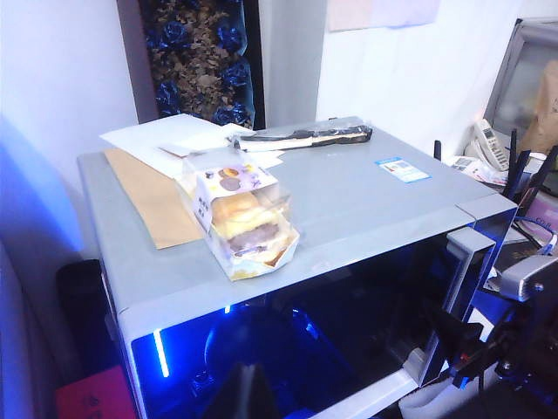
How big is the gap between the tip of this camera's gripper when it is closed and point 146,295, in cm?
24.0

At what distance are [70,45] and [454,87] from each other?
0.858 metres

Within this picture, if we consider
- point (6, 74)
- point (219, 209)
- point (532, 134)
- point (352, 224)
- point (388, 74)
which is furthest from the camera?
point (532, 134)

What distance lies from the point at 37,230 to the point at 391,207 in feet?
2.409

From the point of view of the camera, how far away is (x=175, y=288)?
319 millimetres

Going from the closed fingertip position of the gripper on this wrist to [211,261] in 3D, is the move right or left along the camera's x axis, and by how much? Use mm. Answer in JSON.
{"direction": "left", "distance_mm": 57}

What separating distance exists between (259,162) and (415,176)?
20.2cm

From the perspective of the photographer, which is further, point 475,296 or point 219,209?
point 475,296

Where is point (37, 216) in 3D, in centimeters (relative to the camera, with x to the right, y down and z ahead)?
(-50.4, 1.3, 80.6)

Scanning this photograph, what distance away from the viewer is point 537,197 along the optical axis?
86.5cm

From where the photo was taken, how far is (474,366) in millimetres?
386

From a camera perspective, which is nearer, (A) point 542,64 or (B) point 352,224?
(B) point 352,224

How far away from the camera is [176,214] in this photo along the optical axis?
0.403 meters

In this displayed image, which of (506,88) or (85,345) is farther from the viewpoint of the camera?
(506,88)

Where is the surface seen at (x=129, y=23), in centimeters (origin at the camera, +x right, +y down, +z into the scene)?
(-25.0, -29.8, 63.4)

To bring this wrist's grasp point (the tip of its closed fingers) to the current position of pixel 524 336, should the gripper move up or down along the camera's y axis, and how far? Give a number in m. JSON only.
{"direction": "down", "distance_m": 0.082}

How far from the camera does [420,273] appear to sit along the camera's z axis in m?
0.450

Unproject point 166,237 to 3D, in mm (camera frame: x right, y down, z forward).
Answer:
(-112, 26, 371)

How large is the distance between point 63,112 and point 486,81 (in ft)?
3.308

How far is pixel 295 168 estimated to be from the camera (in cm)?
50.9

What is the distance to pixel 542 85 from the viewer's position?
1062 millimetres

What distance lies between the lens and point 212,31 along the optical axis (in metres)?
0.704

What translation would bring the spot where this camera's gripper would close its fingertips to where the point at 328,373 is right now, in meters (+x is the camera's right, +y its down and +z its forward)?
(0.056, 0.144, 0.350)

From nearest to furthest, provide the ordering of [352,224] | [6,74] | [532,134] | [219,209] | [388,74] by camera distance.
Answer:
1. [219,209]
2. [352,224]
3. [6,74]
4. [388,74]
5. [532,134]

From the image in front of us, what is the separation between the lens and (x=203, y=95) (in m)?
0.712

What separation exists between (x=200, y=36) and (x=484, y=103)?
2.650ft

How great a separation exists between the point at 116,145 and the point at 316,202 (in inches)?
10.97
